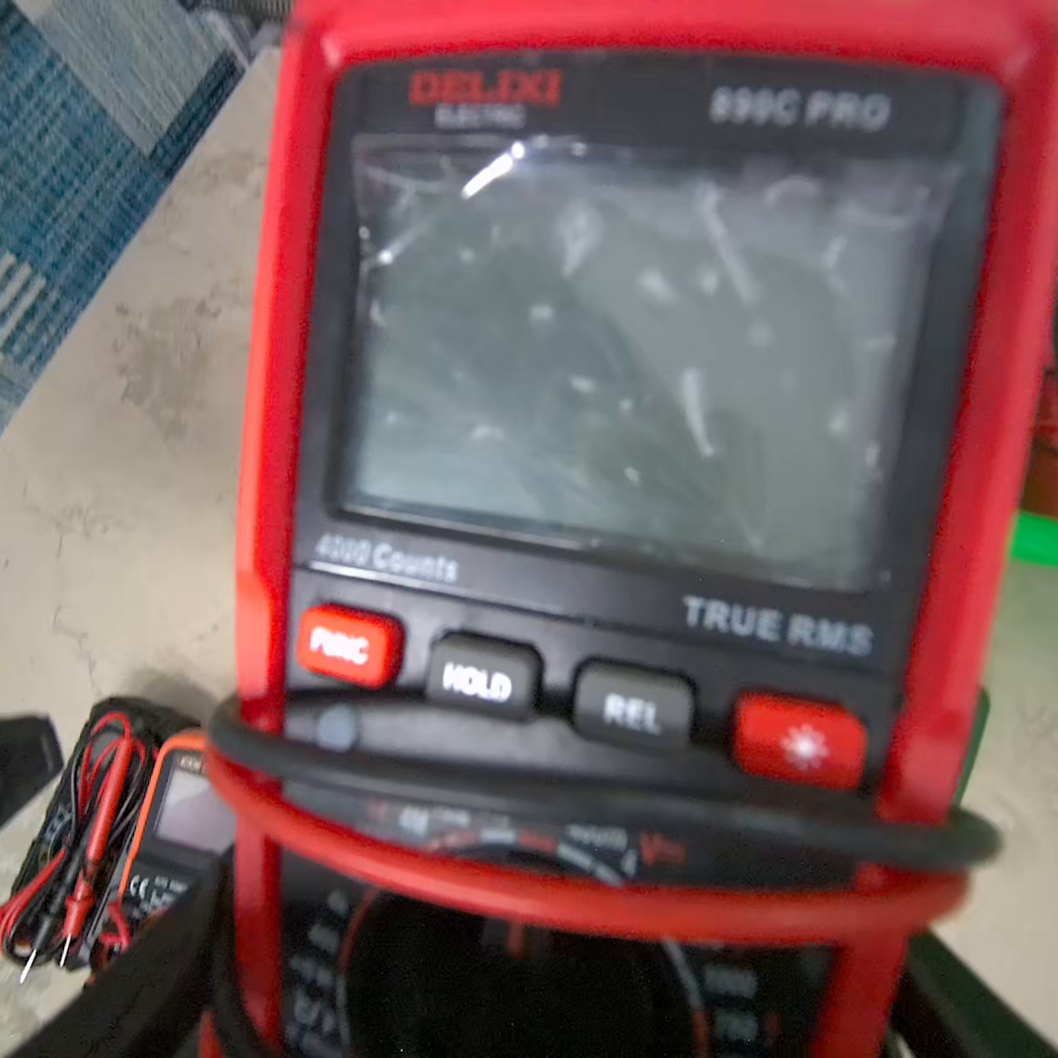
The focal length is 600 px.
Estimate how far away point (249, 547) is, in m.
0.071
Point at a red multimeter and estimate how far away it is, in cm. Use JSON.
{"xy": [660, 262], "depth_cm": 6.4}
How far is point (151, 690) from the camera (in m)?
0.371
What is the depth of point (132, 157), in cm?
53.8
